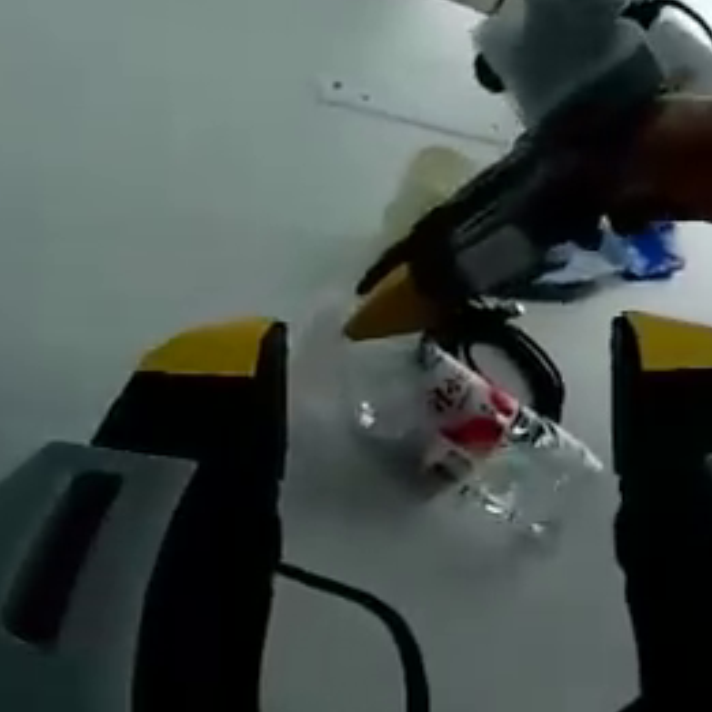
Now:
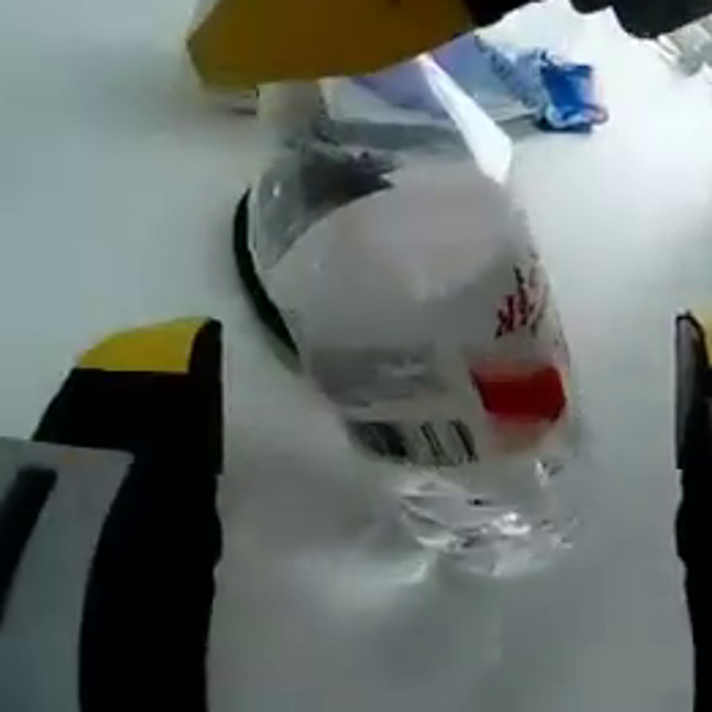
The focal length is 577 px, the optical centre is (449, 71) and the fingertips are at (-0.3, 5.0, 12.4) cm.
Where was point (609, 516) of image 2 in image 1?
[586, 517]
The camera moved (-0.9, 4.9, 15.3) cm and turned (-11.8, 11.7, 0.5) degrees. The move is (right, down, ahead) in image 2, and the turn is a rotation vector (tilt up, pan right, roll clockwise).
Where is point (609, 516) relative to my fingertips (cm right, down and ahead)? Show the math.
Same point in image 1: (586, 517)
Lens distortion: too large to triangulate
Depth by eye ≈ 16.9 cm
Right of the camera ≈ 6.3 cm
Down from the camera ≈ 17.4 cm
From the fingertips = (right, down, depth) - fingertips = (6.3, 17.4, 16.9) - (-0.3, 5.0, 12.4) = (6.6, 12.4, 4.5) cm
Between the fingers? no
